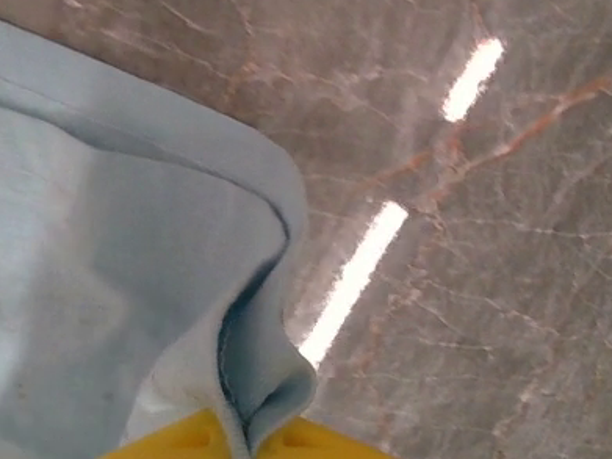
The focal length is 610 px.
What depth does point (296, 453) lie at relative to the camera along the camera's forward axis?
0.252ft

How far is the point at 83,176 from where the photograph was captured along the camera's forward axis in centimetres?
14.5

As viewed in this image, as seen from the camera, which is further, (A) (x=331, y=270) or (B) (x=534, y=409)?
(B) (x=534, y=409)

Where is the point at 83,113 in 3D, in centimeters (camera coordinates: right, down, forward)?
(-5.2, -2.7, 13.9)

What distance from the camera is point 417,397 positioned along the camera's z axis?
0.19 metres

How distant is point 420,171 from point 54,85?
93mm

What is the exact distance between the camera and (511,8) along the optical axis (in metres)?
0.15

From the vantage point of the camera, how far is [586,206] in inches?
6.88

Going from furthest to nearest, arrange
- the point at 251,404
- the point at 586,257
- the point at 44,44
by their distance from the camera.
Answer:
the point at 586,257 > the point at 44,44 > the point at 251,404

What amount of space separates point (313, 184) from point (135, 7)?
61 millimetres

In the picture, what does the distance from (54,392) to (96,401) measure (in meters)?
0.01

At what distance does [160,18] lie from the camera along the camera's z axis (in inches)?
5.37

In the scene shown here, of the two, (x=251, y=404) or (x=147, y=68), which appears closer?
(x=251, y=404)

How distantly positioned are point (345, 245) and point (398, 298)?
2.3 centimetres

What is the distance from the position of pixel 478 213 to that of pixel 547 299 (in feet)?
0.12

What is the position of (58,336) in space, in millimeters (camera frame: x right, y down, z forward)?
(-66, 29, 160)

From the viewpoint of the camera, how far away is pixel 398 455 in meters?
0.20

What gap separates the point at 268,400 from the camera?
3.46 inches

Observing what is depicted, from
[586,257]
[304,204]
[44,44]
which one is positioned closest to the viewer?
[44,44]

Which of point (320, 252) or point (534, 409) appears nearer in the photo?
point (320, 252)

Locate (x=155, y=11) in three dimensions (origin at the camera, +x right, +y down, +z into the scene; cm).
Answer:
(-3.4, -5.0, 13.6)

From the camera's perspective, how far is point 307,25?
14.3 cm

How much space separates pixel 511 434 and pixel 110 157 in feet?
0.49
